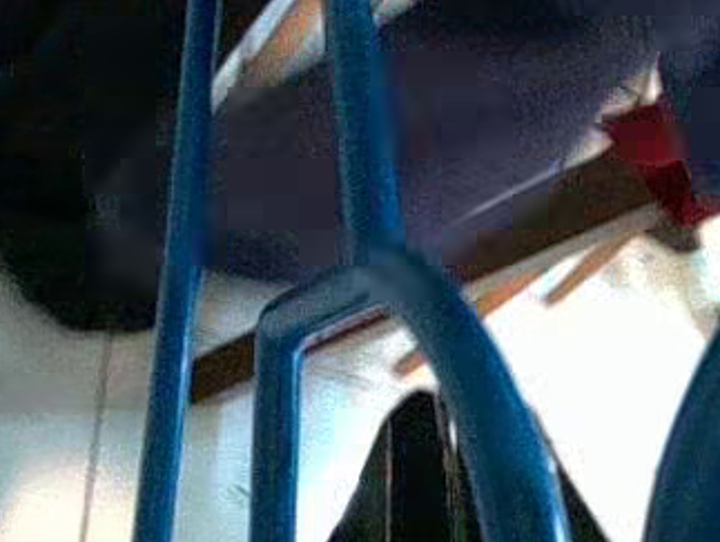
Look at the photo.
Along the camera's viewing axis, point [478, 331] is 74 millimeters out.
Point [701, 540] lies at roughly 54 millimeters from the camera.
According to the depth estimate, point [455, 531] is 76 millimeters from the camera.
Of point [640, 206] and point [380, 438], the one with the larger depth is point [640, 206].
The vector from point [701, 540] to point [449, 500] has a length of 28 millimeters.
